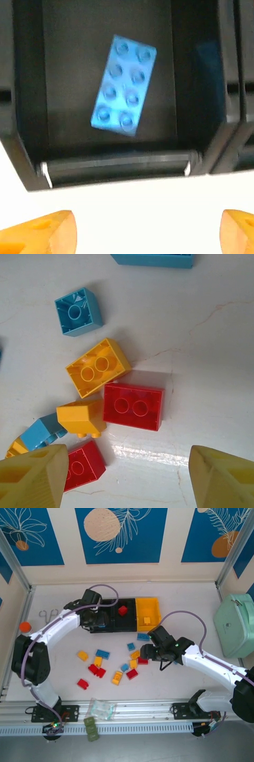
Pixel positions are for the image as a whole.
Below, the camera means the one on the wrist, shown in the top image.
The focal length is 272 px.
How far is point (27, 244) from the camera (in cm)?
6.9
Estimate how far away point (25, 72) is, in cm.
14.4
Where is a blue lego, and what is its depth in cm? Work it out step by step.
Pixel: (124, 85)
Endpoints: (111, 131), (137, 41)
Apparent size = sqrt((137 - 111)^2 + (131 - 41)^2) = 94 px
Actual size ≈ 6.5 cm
Distance = focal length * actual size / apparent size = 272 * 6.5 / 94 = 18.8 cm
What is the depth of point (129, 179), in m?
0.18
